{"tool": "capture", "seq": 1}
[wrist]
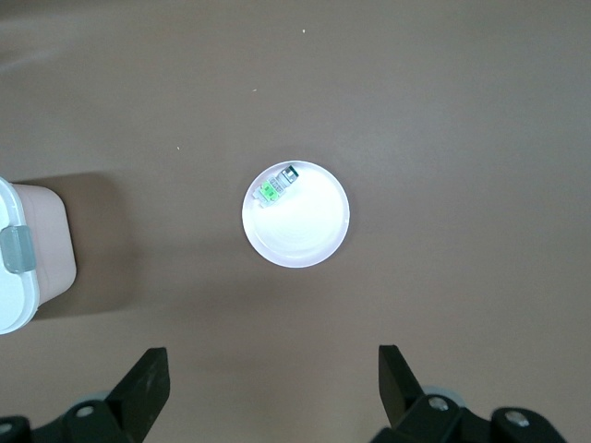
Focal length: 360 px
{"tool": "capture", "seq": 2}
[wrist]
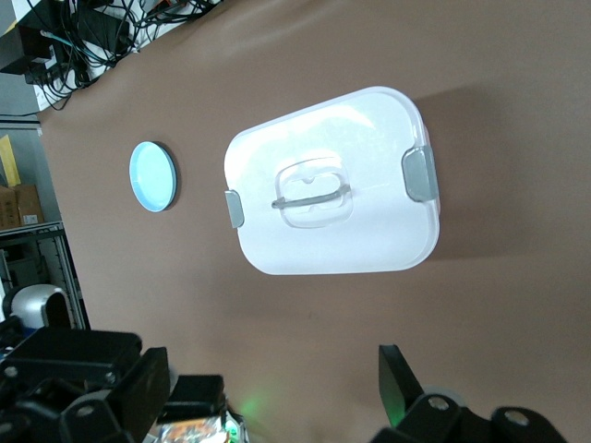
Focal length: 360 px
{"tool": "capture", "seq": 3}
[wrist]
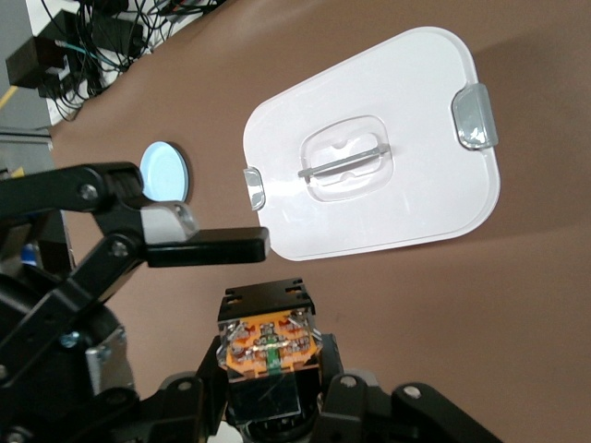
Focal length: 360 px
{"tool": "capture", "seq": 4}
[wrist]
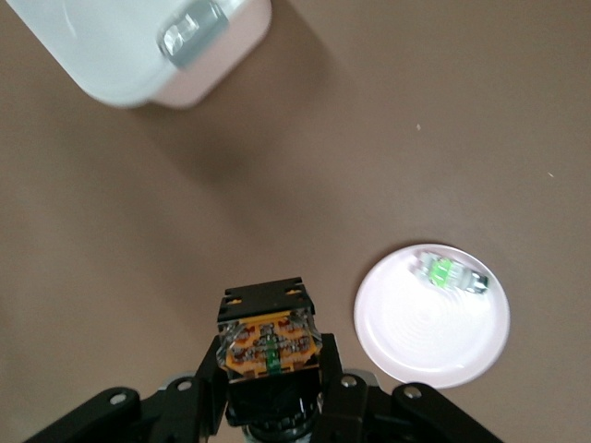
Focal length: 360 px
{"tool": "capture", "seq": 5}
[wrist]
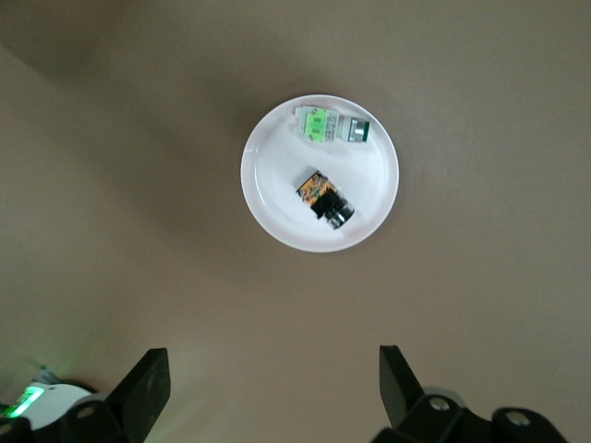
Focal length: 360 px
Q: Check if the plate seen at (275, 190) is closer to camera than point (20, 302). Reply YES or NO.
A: YES
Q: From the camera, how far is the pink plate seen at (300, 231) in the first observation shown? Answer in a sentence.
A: I'd estimate 0.633 metres.
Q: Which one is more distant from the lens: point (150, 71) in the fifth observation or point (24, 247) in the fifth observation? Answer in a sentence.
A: Point (24, 247) in the fifth observation is deeper.
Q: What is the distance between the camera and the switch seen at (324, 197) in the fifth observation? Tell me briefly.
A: Around 0.411 metres.
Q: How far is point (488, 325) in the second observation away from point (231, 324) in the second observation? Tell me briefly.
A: Straight line: 0.583 metres.
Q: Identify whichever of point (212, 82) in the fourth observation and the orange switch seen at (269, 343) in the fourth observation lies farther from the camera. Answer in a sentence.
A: It's point (212, 82) in the fourth observation.
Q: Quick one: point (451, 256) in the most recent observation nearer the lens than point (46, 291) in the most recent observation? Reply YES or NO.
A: YES
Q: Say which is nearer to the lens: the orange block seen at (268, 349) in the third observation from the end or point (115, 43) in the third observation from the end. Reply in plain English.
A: The orange block seen at (268, 349) in the third observation from the end.
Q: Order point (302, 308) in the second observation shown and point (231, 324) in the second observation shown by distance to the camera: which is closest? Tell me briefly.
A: Point (302, 308) in the second observation shown, it seems.
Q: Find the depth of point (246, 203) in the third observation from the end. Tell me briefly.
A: Maybe 0.766 metres.
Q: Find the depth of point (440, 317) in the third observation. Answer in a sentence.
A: The camera is 0.564 metres from point (440, 317) in the third observation.
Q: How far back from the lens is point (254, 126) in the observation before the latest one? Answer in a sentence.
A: That's 0.476 metres.
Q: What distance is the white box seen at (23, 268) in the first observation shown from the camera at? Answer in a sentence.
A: That's 0.495 metres.
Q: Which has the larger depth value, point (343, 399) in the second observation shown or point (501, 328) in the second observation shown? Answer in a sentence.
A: I'd go with point (343, 399) in the second observation shown.
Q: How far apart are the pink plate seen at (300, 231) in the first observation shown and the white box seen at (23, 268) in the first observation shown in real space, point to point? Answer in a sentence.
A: The distance is about 0.415 metres.
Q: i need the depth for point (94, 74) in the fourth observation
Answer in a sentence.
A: It's 0.340 metres away.
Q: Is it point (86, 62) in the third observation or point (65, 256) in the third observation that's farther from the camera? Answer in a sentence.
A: Point (86, 62) in the third observation is further.
